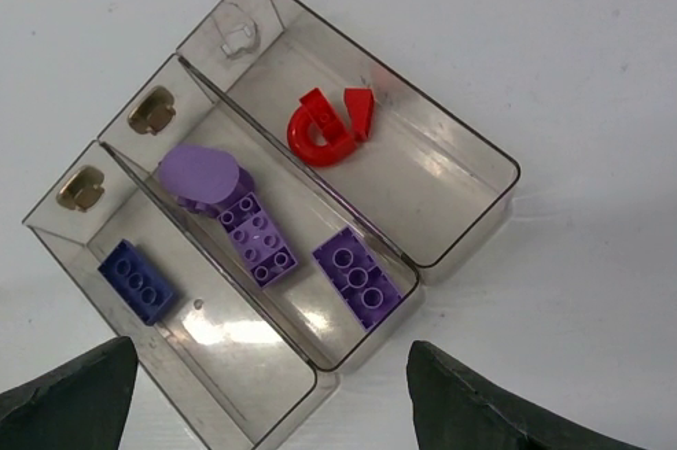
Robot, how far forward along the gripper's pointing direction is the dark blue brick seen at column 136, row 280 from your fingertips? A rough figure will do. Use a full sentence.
For the fingertips to be even with the dark blue brick seen at column 136, row 280, the arm must advance 18 centimeters.
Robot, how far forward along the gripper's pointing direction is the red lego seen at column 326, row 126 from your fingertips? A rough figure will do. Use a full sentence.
For the fingertips to be even with the red lego seen at column 326, row 126, the arm must advance 24 centimeters.
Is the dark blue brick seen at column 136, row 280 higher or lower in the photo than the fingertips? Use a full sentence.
In the photo, the dark blue brick seen at column 136, row 280 appears higher than the fingertips.
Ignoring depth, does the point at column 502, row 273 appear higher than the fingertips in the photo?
Yes.
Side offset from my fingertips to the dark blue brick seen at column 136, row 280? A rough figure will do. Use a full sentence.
The lateral move that lines the hand up with the dark blue brick seen at column 136, row 280 is 11 centimeters to the left.
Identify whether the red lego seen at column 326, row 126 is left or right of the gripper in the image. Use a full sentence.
The red lego seen at column 326, row 126 lies to the gripper's right.
